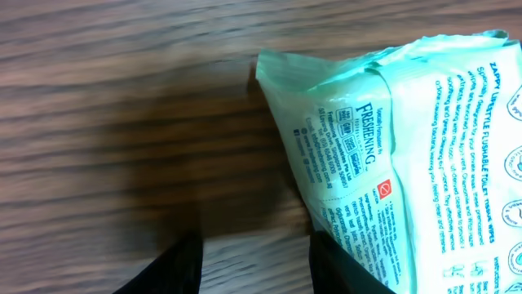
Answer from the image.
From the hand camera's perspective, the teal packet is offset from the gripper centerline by 1.7 inches up.
